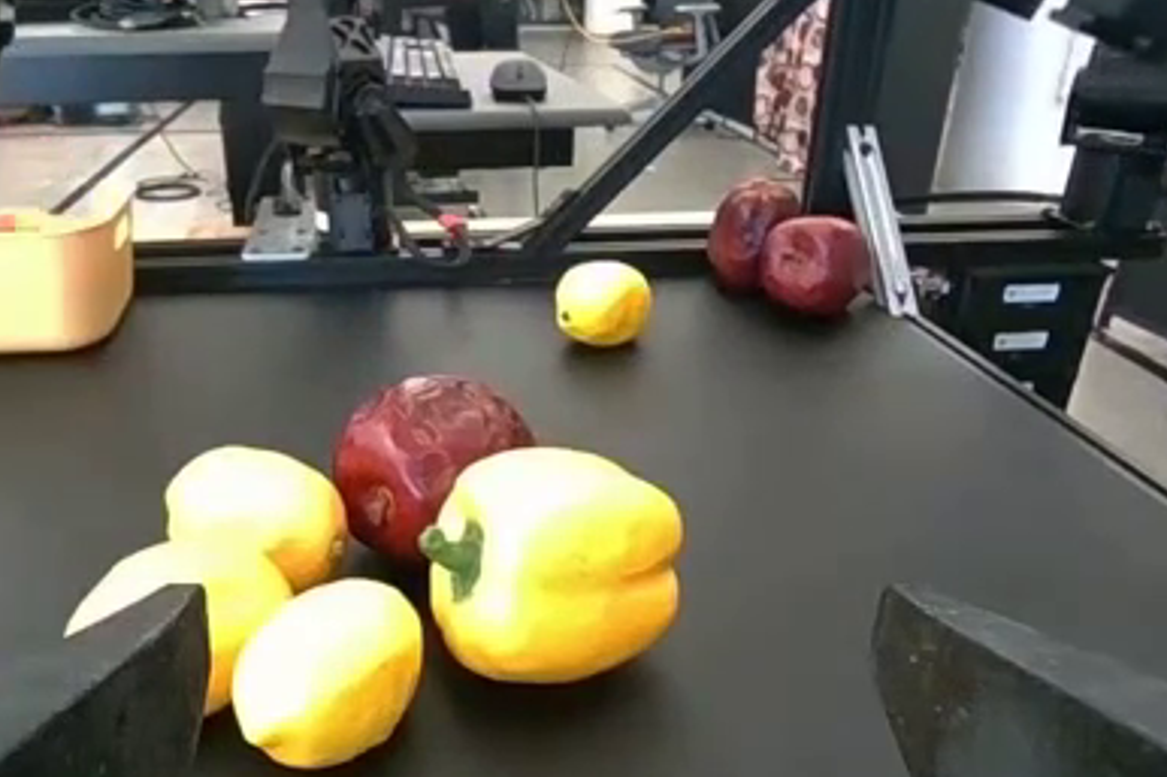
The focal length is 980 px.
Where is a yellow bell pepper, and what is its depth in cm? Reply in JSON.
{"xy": [554, 539], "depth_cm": 30.2}
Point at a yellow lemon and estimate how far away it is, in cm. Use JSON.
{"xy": [334, 657], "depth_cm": 28.9}
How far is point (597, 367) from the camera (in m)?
0.594
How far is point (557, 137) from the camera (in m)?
1.063
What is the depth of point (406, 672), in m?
0.305
